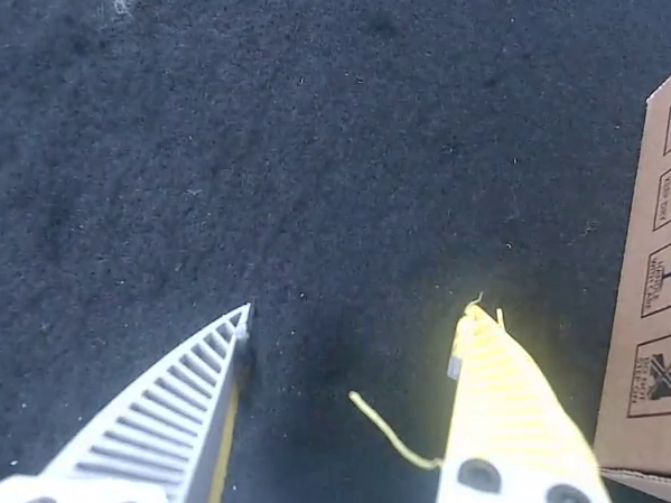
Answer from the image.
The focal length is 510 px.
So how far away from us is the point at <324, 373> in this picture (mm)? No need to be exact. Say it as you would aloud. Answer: One hundred seventy-three millimetres.
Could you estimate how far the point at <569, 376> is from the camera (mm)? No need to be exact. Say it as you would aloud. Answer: One hundred seventy-nine millimetres.
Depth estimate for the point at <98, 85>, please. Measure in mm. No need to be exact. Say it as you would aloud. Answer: Two hundred nineteen millimetres.
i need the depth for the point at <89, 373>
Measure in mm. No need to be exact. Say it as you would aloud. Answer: One hundred sixty-seven millimetres.
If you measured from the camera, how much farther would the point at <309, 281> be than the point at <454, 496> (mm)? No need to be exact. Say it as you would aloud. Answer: One hundred seven millimetres.
